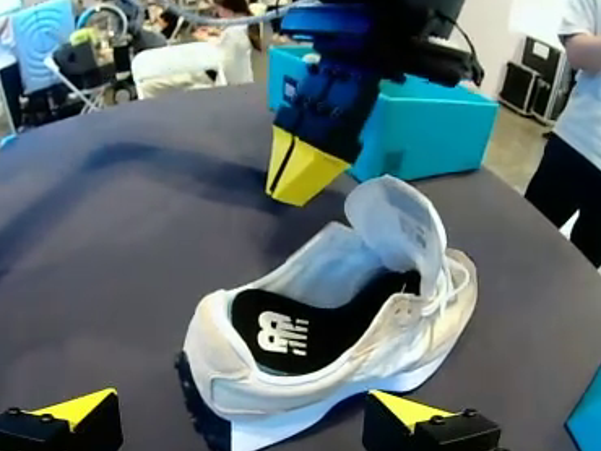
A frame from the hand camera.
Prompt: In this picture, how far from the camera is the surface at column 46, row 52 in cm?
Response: 207.8 centimeters

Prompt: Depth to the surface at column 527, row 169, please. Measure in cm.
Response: 271.5 centimeters

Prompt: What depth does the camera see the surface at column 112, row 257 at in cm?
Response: 34.6 centimeters

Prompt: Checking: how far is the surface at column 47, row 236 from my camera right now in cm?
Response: 36.2 centimeters

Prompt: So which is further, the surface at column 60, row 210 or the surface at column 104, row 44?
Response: the surface at column 104, row 44

